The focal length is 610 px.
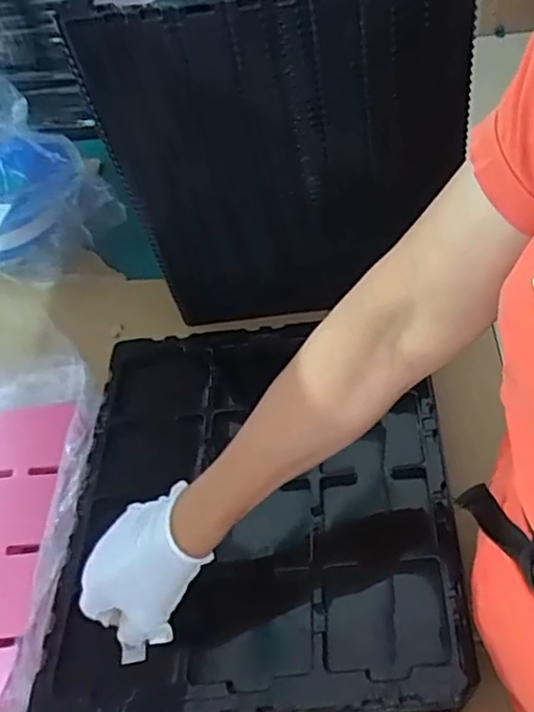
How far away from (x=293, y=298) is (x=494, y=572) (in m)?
0.471

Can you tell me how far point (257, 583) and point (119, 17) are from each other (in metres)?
0.461

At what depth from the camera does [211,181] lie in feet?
2.028

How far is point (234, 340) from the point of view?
0.676 metres

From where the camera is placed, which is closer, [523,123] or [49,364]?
[523,123]

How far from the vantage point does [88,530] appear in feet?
1.887

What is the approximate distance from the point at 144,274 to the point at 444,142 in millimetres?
470

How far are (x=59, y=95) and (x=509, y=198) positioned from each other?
105.7 centimetres

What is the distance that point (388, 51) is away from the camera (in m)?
0.512

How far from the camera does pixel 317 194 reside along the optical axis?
656 mm

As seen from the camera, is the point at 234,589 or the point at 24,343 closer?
the point at 234,589

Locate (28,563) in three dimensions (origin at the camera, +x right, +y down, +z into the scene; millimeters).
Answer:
(-213, 190, 596)

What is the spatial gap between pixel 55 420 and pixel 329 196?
0.374 meters

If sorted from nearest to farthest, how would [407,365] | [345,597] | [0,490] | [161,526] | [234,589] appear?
[407,365]
[161,526]
[234,589]
[345,597]
[0,490]

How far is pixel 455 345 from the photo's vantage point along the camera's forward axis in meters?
0.362

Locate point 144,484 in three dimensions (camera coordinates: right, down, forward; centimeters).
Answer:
(-11.2, 12.3, 60.1)

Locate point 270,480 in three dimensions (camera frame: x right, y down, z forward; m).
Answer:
(0.004, 0.087, 0.428)

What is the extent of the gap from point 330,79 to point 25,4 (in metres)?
0.709

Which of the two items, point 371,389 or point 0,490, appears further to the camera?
point 0,490

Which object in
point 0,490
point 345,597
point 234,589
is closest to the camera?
point 234,589

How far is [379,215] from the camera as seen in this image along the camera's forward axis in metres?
0.701

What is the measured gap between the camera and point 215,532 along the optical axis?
0.443 m

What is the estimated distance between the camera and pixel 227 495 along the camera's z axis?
432mm
